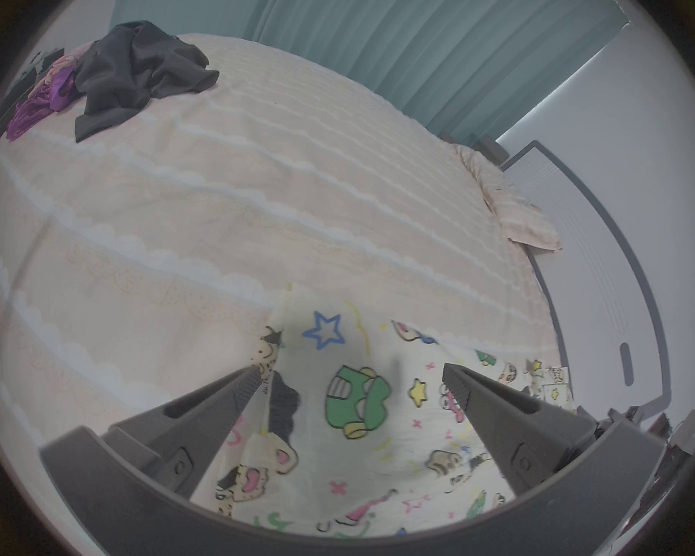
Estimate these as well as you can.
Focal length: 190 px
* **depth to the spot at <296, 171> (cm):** 18.6
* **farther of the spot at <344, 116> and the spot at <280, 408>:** spot at <344, 116>
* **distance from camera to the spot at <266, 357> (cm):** 10.5
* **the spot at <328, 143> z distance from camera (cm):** 24.6
